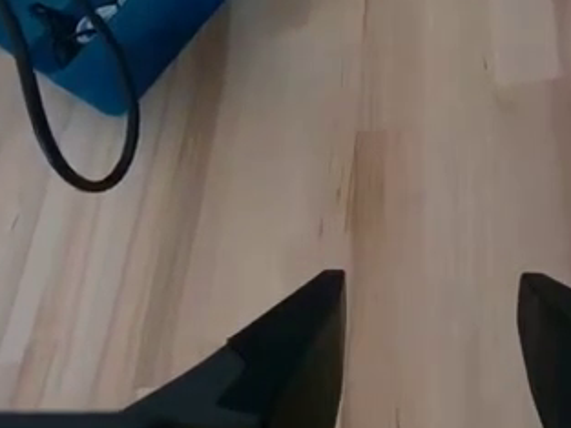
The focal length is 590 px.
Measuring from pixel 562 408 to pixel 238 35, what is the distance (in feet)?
1.472

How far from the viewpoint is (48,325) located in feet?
1.443

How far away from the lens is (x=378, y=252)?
0.353 metres

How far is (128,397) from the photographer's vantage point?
1.269 ft

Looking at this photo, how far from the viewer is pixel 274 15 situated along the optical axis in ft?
1.576

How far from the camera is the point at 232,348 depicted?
0.076m

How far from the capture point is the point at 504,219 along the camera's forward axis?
0.327m

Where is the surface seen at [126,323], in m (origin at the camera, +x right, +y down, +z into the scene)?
(-0.102, 0.072, 0.411)

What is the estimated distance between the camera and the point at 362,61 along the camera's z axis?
16.60 inches

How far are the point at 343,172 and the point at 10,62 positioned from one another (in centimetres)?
38.2

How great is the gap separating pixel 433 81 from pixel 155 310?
0.783ft

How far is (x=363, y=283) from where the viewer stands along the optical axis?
1.146 ft

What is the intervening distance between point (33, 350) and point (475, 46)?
14.39 inches

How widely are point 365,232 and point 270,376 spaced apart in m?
0.299

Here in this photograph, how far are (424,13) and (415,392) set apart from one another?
266 millimetres

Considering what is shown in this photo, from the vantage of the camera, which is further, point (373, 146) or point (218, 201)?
point (218, 201)

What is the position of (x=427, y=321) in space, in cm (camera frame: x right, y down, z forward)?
(8.0, 6.0, 32.4)

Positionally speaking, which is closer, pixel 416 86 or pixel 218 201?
pixel 416 86

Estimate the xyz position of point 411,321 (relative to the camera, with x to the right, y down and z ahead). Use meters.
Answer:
(0.071, 0.061, 0.328)

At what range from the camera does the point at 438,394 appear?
0.306 m

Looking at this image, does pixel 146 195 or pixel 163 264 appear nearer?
pixel 163 264

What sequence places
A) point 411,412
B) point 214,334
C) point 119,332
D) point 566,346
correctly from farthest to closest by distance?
point 119,332
point 214,334
point 411,412
point 566,346

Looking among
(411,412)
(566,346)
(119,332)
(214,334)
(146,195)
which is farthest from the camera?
(146,195)
